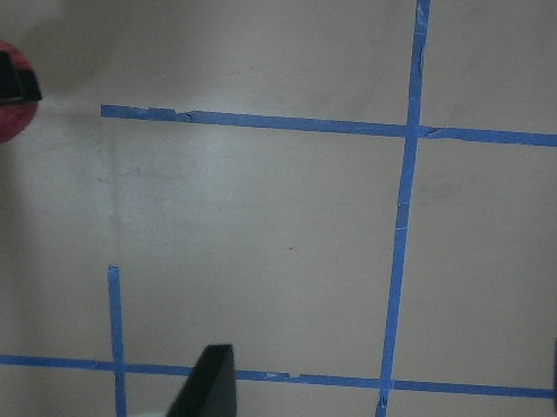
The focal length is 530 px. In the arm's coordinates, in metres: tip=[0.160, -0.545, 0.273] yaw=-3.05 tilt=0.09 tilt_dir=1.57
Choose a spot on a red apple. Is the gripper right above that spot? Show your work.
Red apple: at (8, 121)
Where the gripper would land: (369, 168)
Offset right in the picture ≈ -0.229 m
Offset up in the picture ≈ 0.054 m
Picture right, in the arm's axes = (cos(yaw), sin(yaw)) = (cos(-3.05), sin(-3.05)) = (-0.996, -0.091)
Picture up, in the arm's axes = (-sin(yaw), cos(yaw)) = (0.091, -0.996)
Move = offset right × picture right + offset up × picture up = -0.229 × (-0.996, -0.091) + 0.054 × (0.091, -0.996) = (0.233, -0.033) m
Goal = tip + move = (0.160, -0.545) + (0.233, -0.033) = (0.393, -0.578) m
Length of the move = √(0.233² + (-0.033)²) = 0.235 m
Lined up (within 0.02 m)? 0.235 ≥ 0.02, so no
